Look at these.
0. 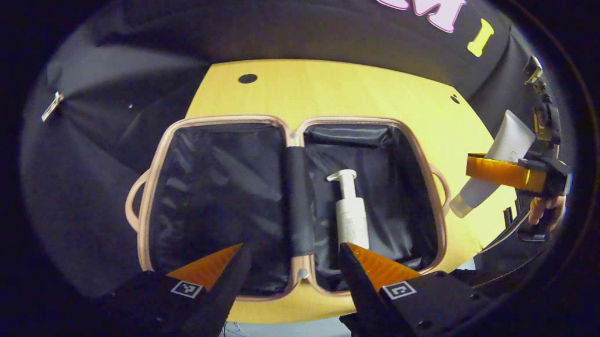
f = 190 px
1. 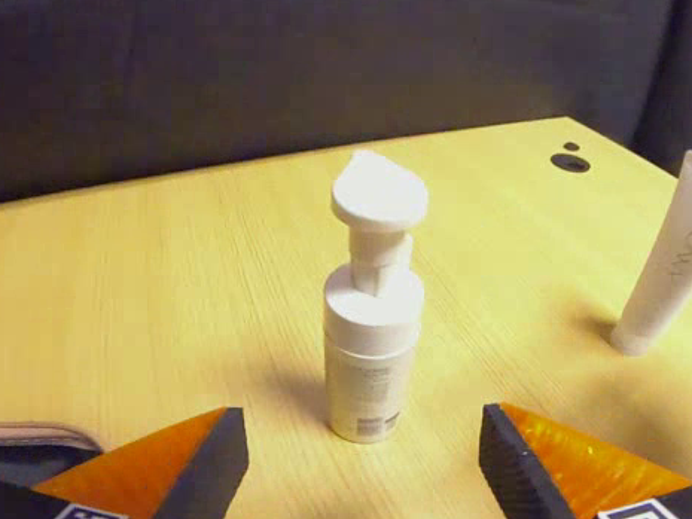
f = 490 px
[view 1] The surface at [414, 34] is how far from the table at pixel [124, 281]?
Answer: about 40.1 cm
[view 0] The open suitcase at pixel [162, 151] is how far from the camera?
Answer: about 24.4 cm
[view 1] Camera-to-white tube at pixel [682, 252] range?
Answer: about 25.9 cm
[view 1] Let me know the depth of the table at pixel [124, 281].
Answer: about 38.0 cm
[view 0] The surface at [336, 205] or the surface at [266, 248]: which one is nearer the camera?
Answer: the surface at [266, 248]
